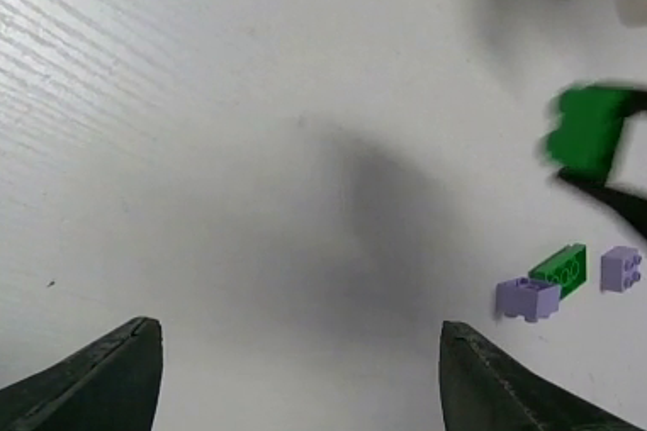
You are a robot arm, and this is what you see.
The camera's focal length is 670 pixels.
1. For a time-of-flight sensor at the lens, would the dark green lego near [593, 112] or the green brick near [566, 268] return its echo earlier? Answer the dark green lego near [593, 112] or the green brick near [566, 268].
The dark green lego
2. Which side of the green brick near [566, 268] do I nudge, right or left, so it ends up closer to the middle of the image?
Right
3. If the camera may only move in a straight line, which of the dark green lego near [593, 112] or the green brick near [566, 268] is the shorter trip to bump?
The dark green lego
